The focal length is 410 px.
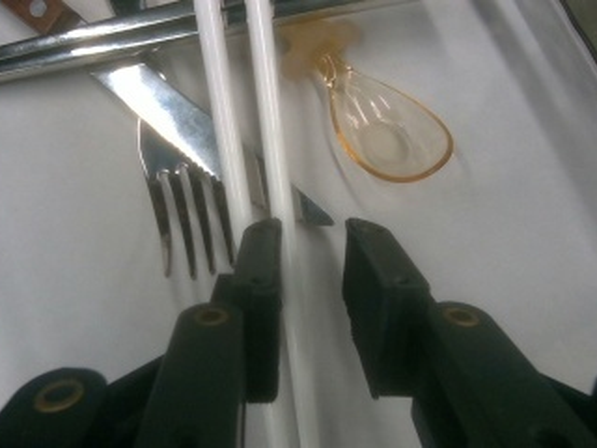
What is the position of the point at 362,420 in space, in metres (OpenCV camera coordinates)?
(0.019, 0.057, 0.118)

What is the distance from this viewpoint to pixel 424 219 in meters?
0.128

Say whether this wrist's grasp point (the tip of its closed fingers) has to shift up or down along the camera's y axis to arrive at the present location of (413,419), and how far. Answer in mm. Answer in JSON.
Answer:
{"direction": "down", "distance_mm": 29}

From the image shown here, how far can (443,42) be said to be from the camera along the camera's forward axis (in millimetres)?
137

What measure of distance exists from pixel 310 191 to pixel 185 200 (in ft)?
0.130

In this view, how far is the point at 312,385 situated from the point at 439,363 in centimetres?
6.5

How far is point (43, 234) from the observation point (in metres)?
0.126

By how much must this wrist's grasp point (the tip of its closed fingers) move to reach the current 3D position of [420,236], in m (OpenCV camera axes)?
(0.035, -0.003, 0.014)

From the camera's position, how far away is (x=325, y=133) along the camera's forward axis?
0.132 meters

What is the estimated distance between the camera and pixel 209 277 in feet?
0.409

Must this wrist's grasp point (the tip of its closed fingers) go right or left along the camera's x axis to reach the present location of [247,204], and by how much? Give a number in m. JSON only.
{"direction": "left", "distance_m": 0.018}

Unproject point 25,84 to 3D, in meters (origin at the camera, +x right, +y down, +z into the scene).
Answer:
(-0.094, -0.048, 0.133)

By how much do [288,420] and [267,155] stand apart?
0.075m

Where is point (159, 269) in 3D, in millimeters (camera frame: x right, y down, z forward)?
(-44, 14, 125)

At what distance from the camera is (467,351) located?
0.061 meters

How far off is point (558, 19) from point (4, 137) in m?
0.189

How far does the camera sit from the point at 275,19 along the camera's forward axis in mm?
101

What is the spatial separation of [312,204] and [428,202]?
3.6 centimetres

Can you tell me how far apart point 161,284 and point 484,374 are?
9.6 centimetres

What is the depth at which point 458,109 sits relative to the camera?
0.134 meters

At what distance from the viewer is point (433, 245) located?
12.7 cm

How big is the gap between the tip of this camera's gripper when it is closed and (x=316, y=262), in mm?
14
